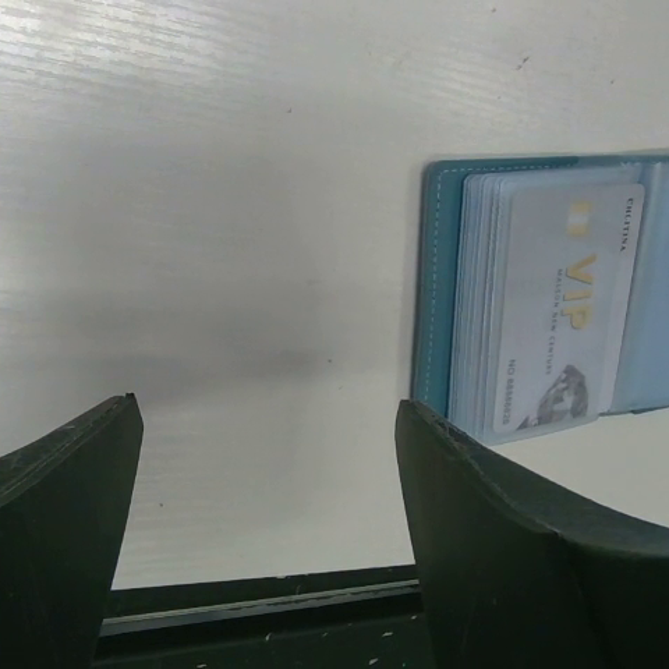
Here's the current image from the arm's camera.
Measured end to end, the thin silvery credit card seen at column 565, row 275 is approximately 88 millimetres.
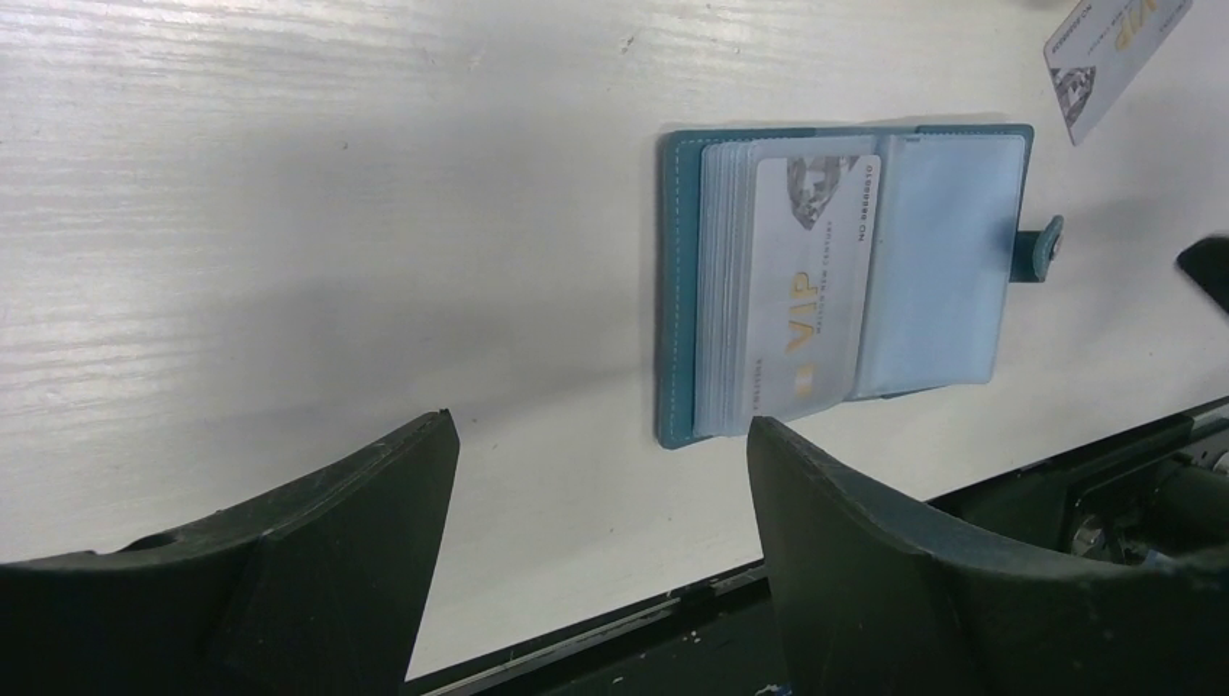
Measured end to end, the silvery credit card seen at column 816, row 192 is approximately 87 millimetres.
